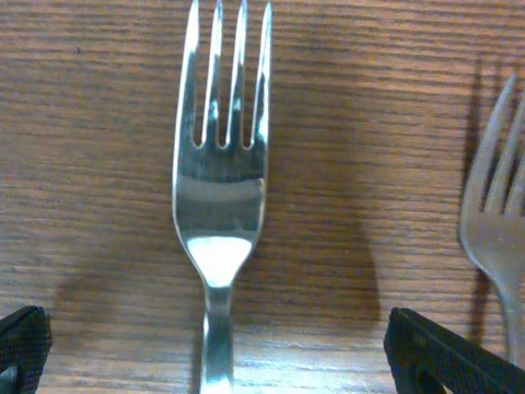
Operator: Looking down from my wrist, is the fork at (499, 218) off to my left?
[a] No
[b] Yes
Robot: a
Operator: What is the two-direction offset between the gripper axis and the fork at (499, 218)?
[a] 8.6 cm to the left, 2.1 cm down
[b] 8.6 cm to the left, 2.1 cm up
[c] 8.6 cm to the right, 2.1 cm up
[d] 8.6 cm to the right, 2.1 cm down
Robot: c
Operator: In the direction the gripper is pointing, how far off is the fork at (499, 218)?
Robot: 2.2 cm
